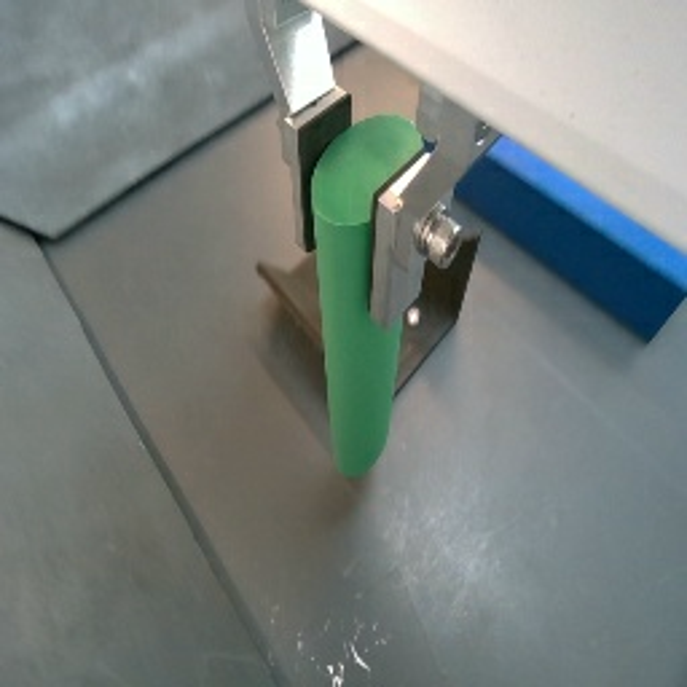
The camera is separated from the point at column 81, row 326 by 34.4 cm.
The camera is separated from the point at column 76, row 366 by 30.1 cm.
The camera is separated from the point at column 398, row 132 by 14.1 cm.
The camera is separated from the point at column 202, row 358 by 32.8 cm.
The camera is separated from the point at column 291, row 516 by 27.5 cm.
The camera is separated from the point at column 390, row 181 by 13.1 cm.
